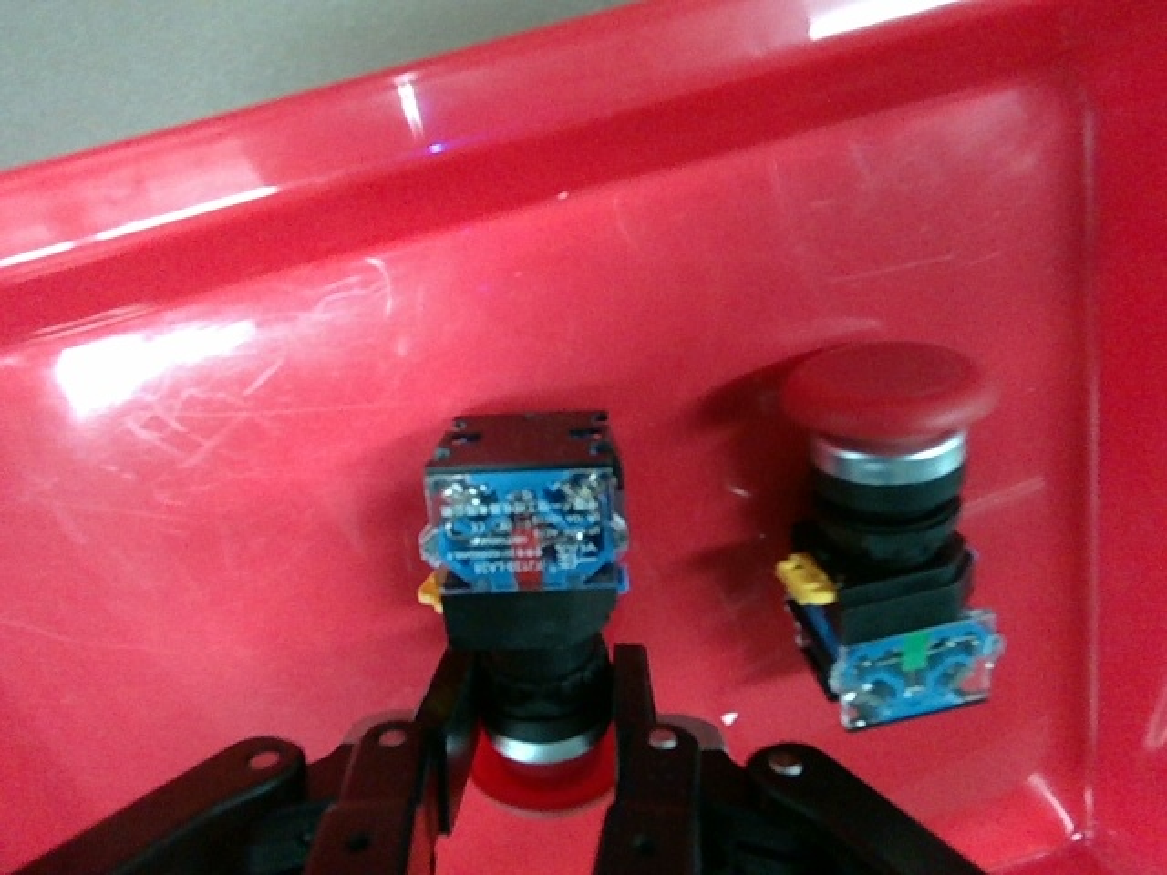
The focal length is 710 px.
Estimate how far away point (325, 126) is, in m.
0.100
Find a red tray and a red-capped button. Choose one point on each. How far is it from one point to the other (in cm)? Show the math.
Red tray: at (629, 208), depth ≈ 13.9 cm
Red-capped button: at (888, 392), depth ≈ 13.1 cm
Offset across the image ≈ 6.0 cm
Depth offset = 13.9 − 13.1 = 0.8 cm
Total distance = √(offset across the image² + depth offset²) = √(6.0² + 0.8²) = 6.1 cm
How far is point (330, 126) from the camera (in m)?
0.100
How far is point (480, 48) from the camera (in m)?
0.099
